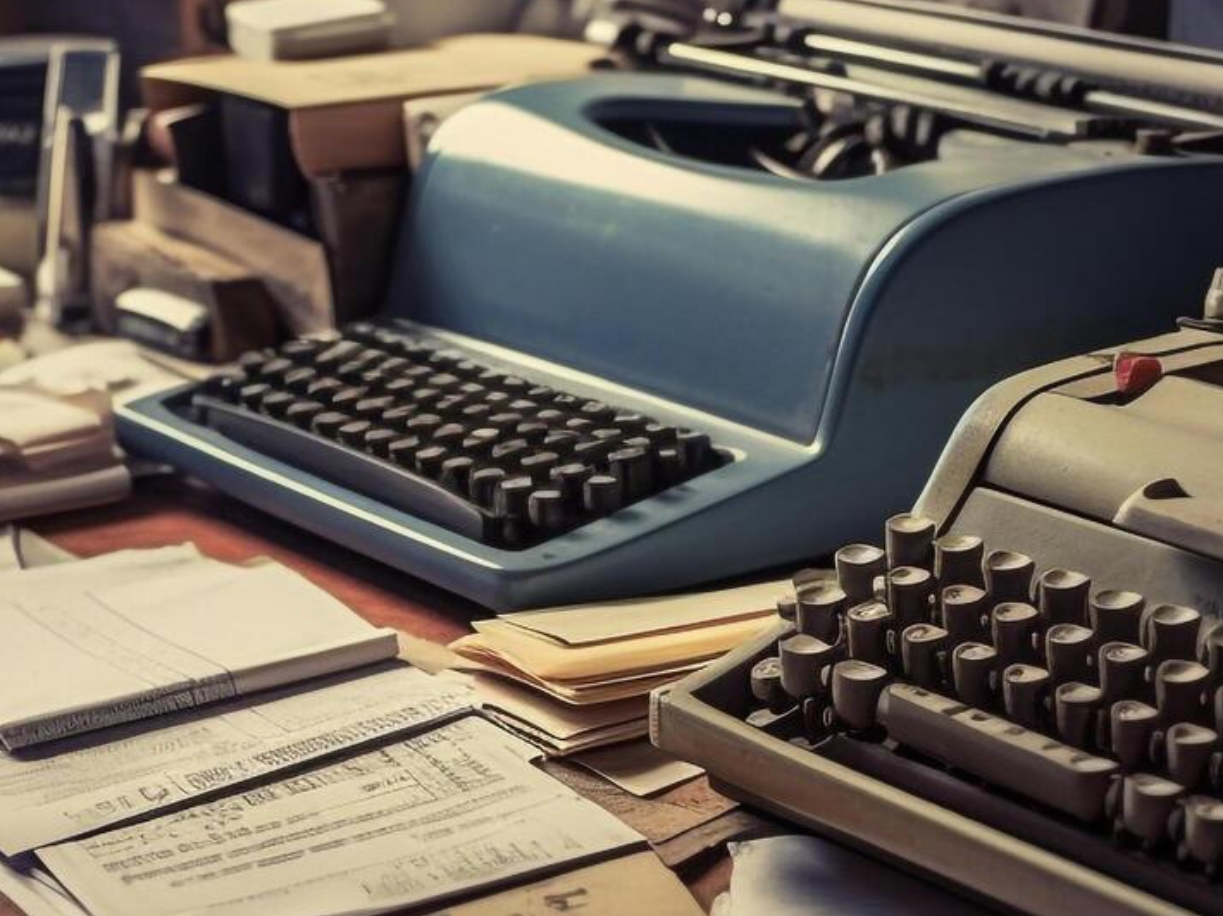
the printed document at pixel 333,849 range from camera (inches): 40.6
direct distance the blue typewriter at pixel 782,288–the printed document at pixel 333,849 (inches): 11.3
